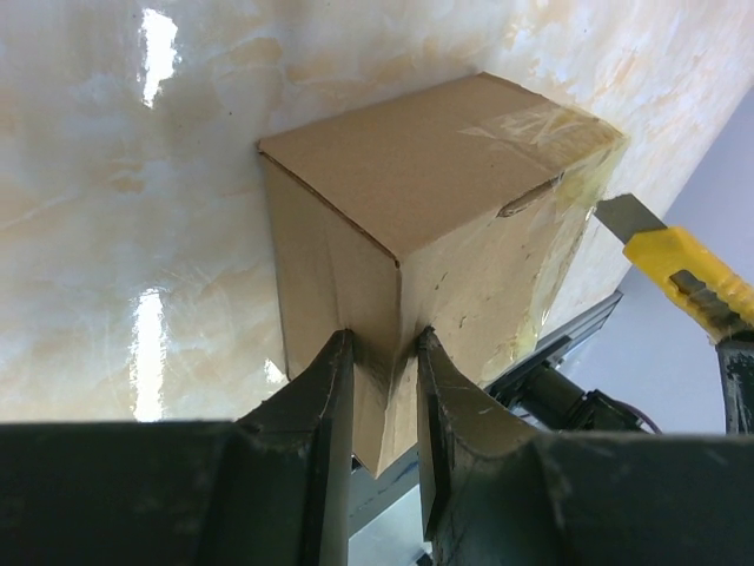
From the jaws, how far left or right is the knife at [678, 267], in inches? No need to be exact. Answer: Right: 4 in
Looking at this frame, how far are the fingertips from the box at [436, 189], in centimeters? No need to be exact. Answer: 5 cm
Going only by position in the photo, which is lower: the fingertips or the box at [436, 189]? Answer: The fingertips
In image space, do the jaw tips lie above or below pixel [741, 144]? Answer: Below
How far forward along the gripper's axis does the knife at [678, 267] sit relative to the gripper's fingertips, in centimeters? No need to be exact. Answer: 2 cm
